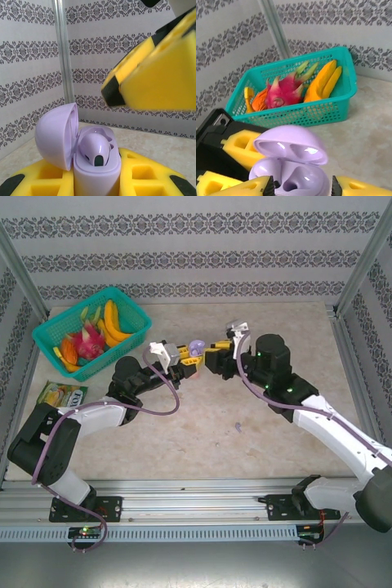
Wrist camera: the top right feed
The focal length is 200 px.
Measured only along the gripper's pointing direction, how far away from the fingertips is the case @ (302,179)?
Roughly 1.9 cm ahead of the tips.
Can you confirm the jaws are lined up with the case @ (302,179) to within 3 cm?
Yes
